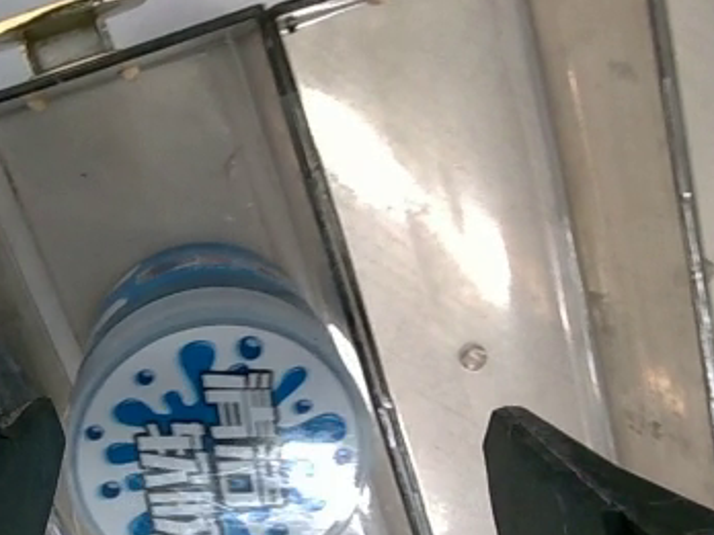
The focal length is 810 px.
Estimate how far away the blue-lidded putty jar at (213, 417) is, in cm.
16.5
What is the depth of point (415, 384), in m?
0.248
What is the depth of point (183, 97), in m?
0.213
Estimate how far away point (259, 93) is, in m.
0.215
